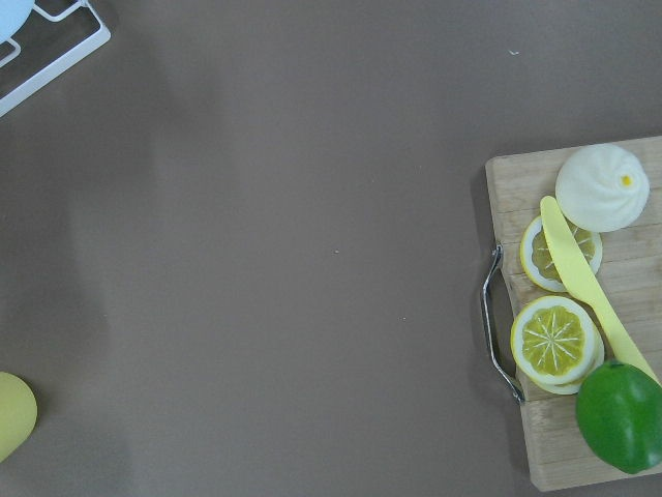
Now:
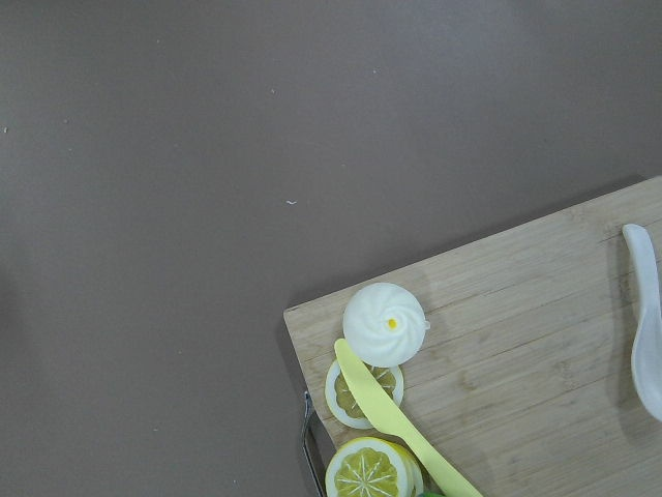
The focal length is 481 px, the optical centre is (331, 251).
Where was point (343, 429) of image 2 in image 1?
[531, 287]
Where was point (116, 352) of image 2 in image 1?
[310, 167]
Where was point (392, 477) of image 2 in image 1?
[579, 341]
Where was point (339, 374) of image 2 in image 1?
[540, 231]
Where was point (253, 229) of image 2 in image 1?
[469, 72]
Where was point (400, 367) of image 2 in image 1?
[602, 238]
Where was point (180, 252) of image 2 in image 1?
[390, 79]
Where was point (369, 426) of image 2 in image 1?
[561, 288]
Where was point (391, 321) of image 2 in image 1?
[625, 178]
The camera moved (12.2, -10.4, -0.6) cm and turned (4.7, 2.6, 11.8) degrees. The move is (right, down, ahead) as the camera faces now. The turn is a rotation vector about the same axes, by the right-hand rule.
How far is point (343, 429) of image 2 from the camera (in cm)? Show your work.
Match in image 1: (531, 287)
Lens distortion: small
With the camera's turn undone = (531, 287) rotated by (-4.7, -2.6, -11.8) degrees = (514, 287)
Parallax in x = 514 - 343 = 171 px
Pixels from centre = 514 - 331 = 183 px
Depth = (focal length * move right - pixels from centre * move ahead) / parallax = (481 * 12.2 - 183 * (-0.6)) / 171 = (5868.2 - (-109.8)) / 171 = 5978 / 171 = 35.0 cm
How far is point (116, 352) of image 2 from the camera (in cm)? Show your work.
Match in image 1: (310, 167)
Lens distortion: small
With the camera's turn undone = (310, 167) rotated by (-4.7, -2.6, -11.8) degrees = (276, 215)
Parallax in x = 276 - 116 = 160 px
Pixels from centre = 276 - 331 = -55 px
Depth = (focal length * move right - pixels from centre * move ahead) / parallax = (481 * 12.2 - (-55) * (-0.6)) / 160 = (5868.2 - 33) / 160 = 5835.2 / 160 = 36.5 cm
